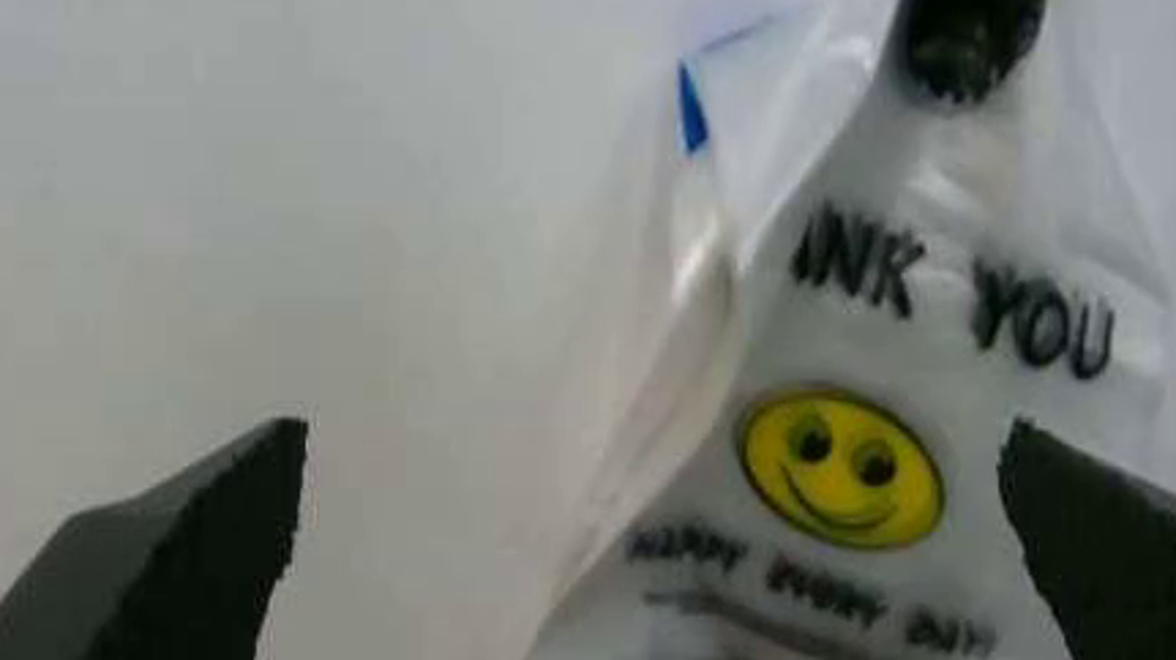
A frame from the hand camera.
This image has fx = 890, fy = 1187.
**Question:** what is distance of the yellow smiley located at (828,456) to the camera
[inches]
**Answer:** 19.1 in.

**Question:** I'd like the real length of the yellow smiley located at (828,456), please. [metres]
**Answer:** 0.114 m.

